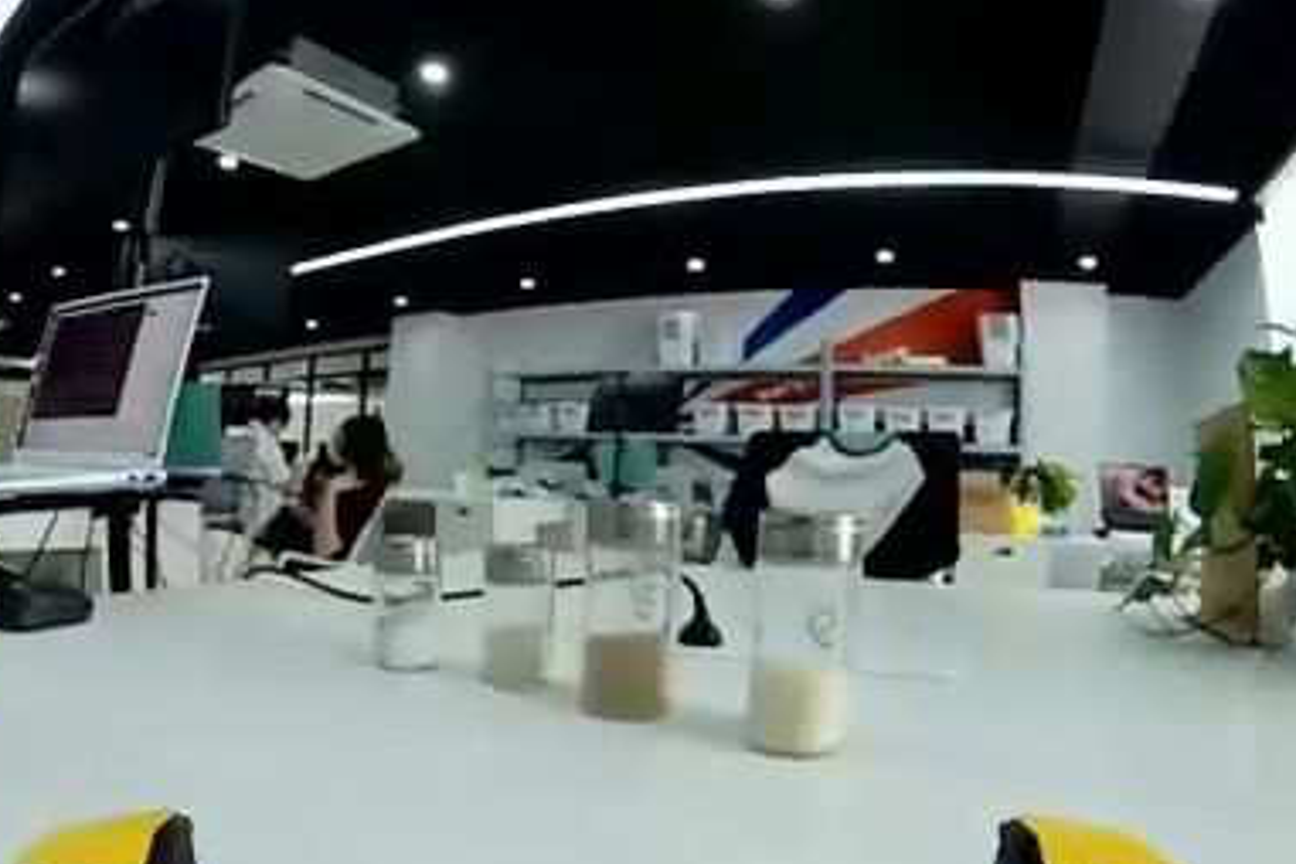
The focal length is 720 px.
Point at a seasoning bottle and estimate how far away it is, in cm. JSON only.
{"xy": [811, 549], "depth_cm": 32.2}
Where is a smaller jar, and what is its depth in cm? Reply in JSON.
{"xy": [409, 573], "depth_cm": 45.2}
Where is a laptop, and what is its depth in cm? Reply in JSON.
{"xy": [113, 352], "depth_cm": 74.7}
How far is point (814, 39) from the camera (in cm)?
267.2
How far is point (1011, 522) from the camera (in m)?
2.582
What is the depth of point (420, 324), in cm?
576.9
